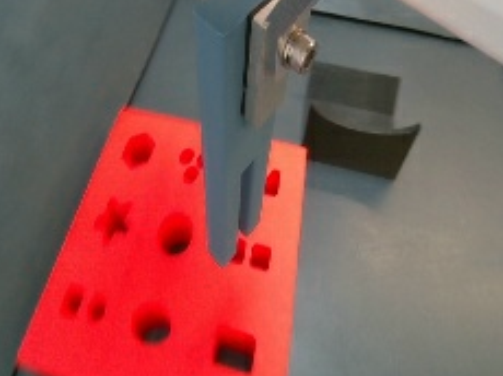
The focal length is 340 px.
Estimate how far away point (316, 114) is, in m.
0.390
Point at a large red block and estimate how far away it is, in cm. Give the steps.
Position in the image: (134, 311)
Edge pixels: (64, 245), (292, 298)
Size in pixels = √((292 - 64)² + (298 - 245)²) = 234 px
True size ≈ 22.5 cm
Distance from the camera = focal length × true size / size in pixels = 340 × 22.5 / 234 = 32.7 cm
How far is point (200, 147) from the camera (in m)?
0.392
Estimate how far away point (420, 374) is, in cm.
32.3
